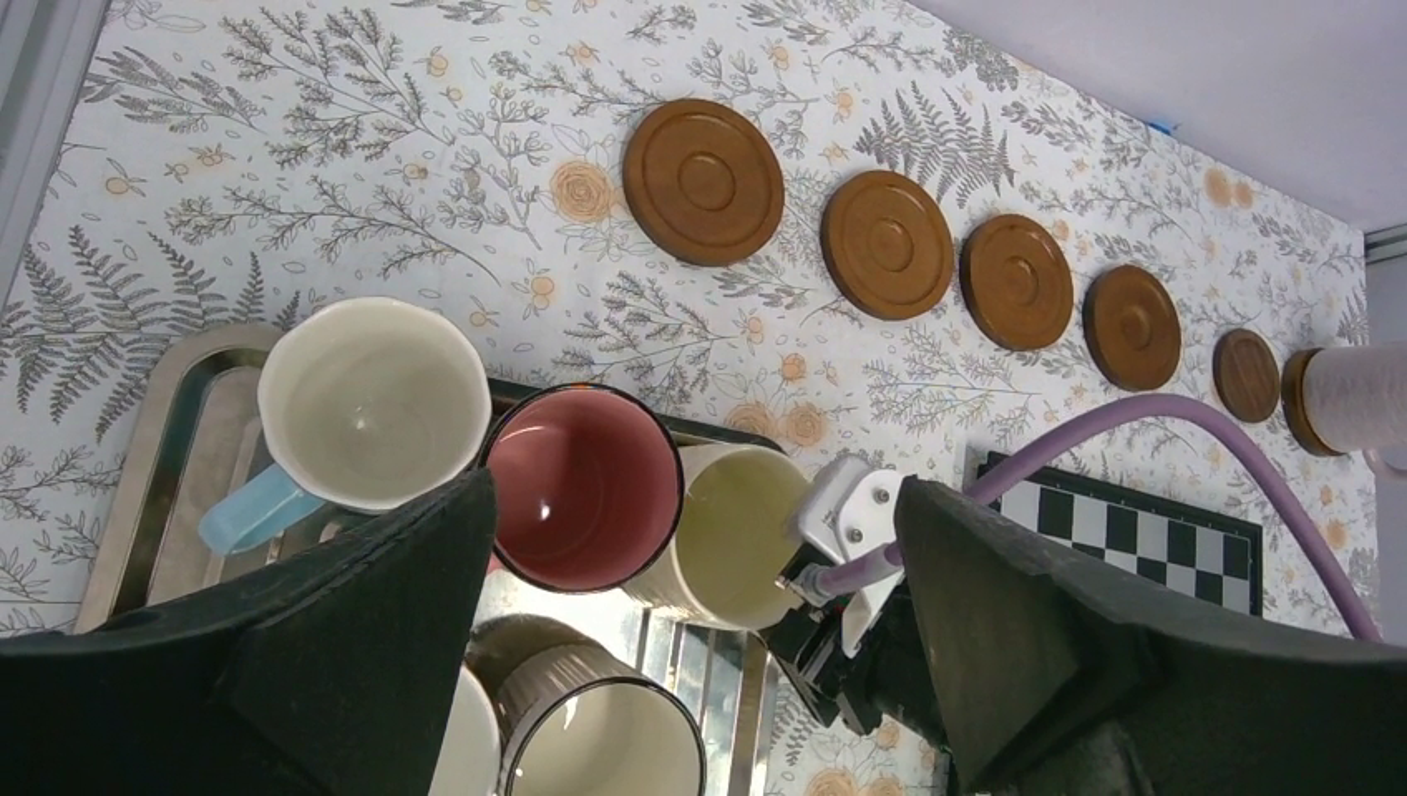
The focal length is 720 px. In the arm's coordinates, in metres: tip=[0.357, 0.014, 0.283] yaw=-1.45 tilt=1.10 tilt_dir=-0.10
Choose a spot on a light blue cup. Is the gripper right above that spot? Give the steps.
Light blue cup: pixel (374, 380)
Where the gripper would land: (508, 519)
Offset right in the image ~ -0.071 m
Offset up in the image ~ 0.056 m
Image right, in the arm's axes = (cos(yaw), sin(yaw)) = (cos(-1.45), sin(-1.45)) = (0.121, -0.993)
Image up, in the arm's axes = (-sin(yaw), cos(yaw)) = (0.993, 0.121)
Move = offset right * image right + offset up * image up = -0.071 * (0.121, -0.993) + 0.056 * (0.993, 0.121) = (0.047, 0.077) m
New position = tip + move = (0.357, 0.014) + (0.047, 0.077) = (0.404, 0.091) m
Distance to move = sqrt(0.047**2 + 0.077**2) = 0.090 m
Lined up (within 0.02 m)? 0.090 >= 0.02, so no
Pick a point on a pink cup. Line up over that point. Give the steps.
Pink cup: pixel (578, 455)
Where the gripper would land: (508, 519)
Offset right in the image ~ 0.036 m
Offset up in the image ~ 0.036 m
Image right, in the arm's axes = (cos(yaw), sin(yaw)) = (cos(-1.45), sin(-1.45)) = (0.121, -0.993)
Image up, in the arm's axes = (-sin(yaw), cos(yaw)) = (0.993, 0.121)
Move = offset right * image right + offset up * image up = 0.036 * (0.121, -0.993) + 0.036 * (0.993, 0.121) = (0.040, -0.031) m
New position = tip + move = (0.357, 0.014) + (0.040, -0.031) = (0.397, -0.017) m
Distance to move = sqrt(0.040**2 + (-0.031)**2) = 0.051 m
Lined up to begin with (within 0.02 m)? 0.051 >= 0.02, so no
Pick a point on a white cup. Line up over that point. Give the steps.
White cup: pixel (710, 581)
Where the gripper would land: (508, 519)
Offset right in the image ~ 0.093 m
Offset up in the image ~ -0.031 m
Image right, in the arm's axes = (cos(yaw), sin(yaw)) = (cos(-1.45), sin(-1.45)) = (0.121, -0.993)
Image up, in the arm's axes = (-sin(yaw), cos(yaw)) = (0.993, 0.121)
Move = offset right * image right + offset up * image up = 0.093 * (0.121, -0.993) + (-0.031) * (0.993, 0.121) = (-0.020, -0.096) m
New position = tip + move = (0.357, 0.014) + (-0.020, -0.096) = (0.337, -0.082) m
Distance to move = sqrt((-0.020)**2 + (-0.096)**2) = 0.098 m
Lined up to begin with (within 0.02 m)? 0.098 >= 0.02, so no
